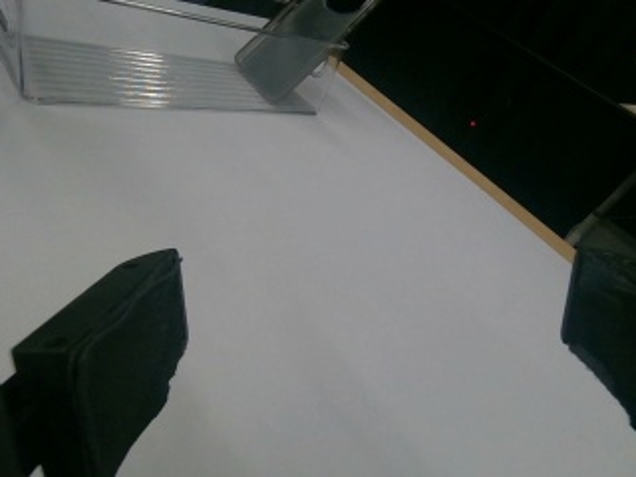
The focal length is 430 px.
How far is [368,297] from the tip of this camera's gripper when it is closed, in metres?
0.16

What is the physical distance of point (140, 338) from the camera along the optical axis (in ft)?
0.24

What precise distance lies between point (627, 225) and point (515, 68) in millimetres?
706

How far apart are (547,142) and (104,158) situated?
1.62m

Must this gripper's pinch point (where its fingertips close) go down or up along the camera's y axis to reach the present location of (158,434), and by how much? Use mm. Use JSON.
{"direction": "down", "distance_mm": 67}

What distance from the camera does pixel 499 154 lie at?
1.61m

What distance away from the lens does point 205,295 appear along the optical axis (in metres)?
0.22

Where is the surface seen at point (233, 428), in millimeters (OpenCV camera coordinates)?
(-34, 77, 175)

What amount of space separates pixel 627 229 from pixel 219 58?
5.520 ft

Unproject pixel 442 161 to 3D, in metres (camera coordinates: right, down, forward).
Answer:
(0.139, -0.085, 0.475)

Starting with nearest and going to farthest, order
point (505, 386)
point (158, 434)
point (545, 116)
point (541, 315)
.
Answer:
point (158, 434) → point (505, 386) → point (541, 315) → point (545, 116)

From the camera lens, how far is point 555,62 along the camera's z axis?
54.74 inches

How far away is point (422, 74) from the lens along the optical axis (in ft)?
5.00

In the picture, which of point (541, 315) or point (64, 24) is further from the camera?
point (541, 315)

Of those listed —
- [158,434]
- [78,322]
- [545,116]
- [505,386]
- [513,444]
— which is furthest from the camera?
[545,116]

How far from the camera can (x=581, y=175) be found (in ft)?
4.99

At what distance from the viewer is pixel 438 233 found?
0.35 m

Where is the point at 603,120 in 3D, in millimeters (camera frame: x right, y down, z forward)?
(679, -282, 993)

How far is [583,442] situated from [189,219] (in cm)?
26.1

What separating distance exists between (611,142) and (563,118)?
17.5 cm

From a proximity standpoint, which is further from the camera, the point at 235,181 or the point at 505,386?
the point at 235,181

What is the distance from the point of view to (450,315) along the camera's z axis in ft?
0.92

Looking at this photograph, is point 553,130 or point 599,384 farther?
point 553,130

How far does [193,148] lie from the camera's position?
313mm

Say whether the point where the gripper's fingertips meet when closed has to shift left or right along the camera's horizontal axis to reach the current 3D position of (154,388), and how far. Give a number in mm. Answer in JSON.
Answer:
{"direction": "left", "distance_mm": 43}

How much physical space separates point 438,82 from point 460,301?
140.1 cm

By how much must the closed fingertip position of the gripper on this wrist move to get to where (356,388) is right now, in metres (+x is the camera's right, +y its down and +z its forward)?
(0.005, 0.067, 0.099)
